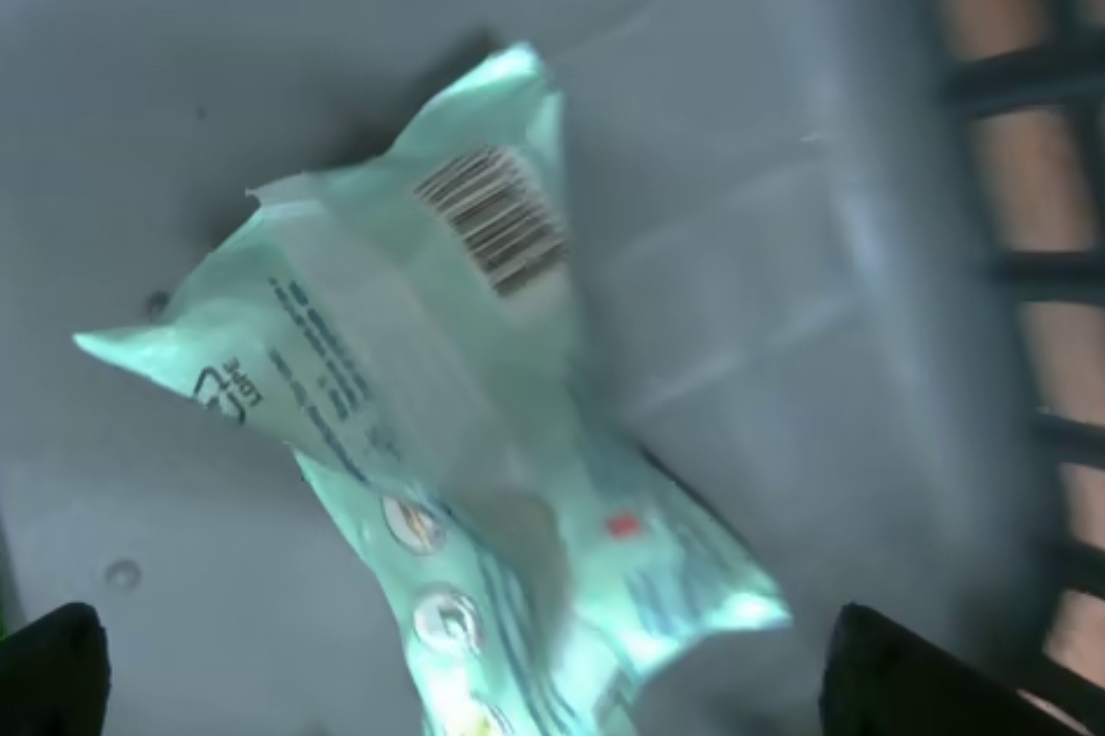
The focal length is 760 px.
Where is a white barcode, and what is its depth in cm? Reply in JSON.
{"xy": [484, 195], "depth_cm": 12.5}
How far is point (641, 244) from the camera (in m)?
0.144
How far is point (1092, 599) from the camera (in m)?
0.144
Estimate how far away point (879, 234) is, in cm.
14.4
